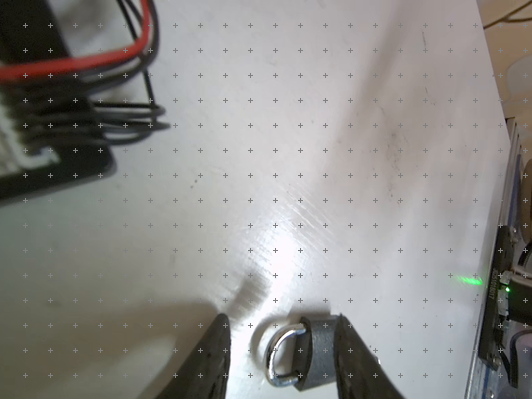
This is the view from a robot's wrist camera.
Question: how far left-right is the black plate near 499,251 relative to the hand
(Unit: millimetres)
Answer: Right by 341 millimetres

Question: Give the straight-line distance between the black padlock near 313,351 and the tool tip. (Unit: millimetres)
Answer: Roughly 32 millimetres

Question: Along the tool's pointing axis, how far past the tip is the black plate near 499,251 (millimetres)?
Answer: Roughly 215 millimetres

